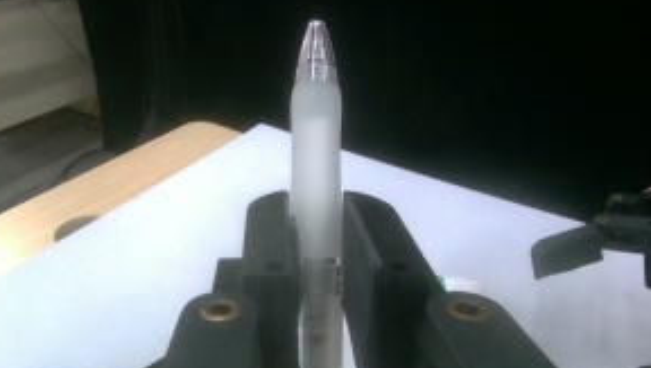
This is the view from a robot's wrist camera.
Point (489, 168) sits eighty-seven centimetres from the camera.
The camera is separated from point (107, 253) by thirty-six centimetres.
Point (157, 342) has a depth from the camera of thirty centimetres.
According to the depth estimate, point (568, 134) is seventy-nine centimetres from the camera.
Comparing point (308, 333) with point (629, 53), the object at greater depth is point (629, 53).
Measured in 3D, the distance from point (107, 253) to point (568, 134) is sixty-nine centimetres.
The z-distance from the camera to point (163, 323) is thirty-one centimetres.
